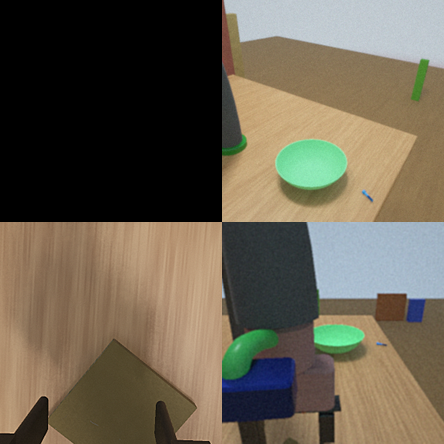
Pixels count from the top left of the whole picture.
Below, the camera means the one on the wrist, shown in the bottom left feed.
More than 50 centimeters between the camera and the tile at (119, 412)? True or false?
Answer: false
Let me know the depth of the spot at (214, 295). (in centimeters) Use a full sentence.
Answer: The distance from the camera to the spot at (214, 295) is 20.1 centimeters.
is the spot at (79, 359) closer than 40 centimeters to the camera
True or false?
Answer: true
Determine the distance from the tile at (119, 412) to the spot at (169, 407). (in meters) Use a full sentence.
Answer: The actual distance between the tile at (119, 412) and the spot at (169, 407) is close to 0.039 meters.
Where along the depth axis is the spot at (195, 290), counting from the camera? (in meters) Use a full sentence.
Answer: Measured from the camera, the spot at (195, 290) is 0.201 meters away.
